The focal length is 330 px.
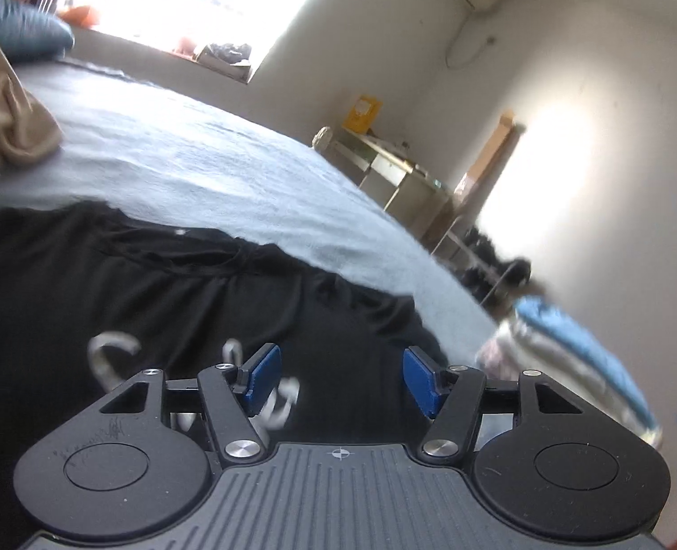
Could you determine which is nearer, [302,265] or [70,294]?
[70,294]

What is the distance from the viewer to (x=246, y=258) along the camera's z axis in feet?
1.297

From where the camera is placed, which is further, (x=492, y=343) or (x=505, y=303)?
(x=505, y=303)

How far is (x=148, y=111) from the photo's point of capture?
2.251 ft

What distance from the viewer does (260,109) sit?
6.275 feet

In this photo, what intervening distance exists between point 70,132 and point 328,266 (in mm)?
511

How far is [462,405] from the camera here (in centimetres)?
8.0

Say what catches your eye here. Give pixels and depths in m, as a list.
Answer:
- grey-blue bed [216,168]: 0.605 m

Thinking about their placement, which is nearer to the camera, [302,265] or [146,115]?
[302,265]

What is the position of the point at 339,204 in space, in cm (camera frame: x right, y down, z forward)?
(0.3, -17.9, 84.2)

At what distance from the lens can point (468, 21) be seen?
202.2 centimetres

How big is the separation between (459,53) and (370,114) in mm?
989

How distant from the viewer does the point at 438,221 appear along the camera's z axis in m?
1.951

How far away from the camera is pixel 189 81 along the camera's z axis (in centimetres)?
161.4

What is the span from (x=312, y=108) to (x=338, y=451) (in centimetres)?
230.5

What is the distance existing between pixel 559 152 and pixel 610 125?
39.0cm

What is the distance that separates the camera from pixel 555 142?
1543 mm

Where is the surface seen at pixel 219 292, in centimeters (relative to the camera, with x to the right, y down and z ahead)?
(-11.7, 1.7, 31.5)
